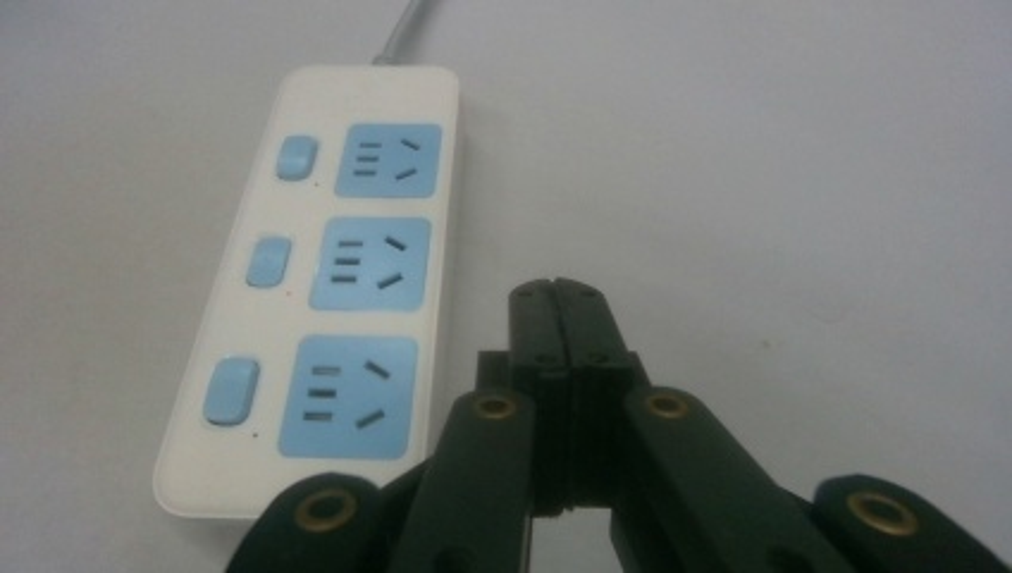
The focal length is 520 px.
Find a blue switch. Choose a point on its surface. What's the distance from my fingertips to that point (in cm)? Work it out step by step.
Where the fingertips would meet: pixel (546, 316), depth ≈ 11.2 cm
Blue switch: pixel (237, 371), depth ≈ 14.3 cm
Forward = object depth - fingertip depth = 14.3 - 11.2 = 3.1 cm
Right of the fingertips ≈ -8.3 cm
Down from the fingertips ≈ 1.7 cm
Straight-line distance = √(forward² + right² + down²) = √(3.1² + (-8.3)² + 1.7²) = 9.0 cm
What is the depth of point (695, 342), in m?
0.180
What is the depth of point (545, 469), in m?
0.077
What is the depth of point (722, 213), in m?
0.206
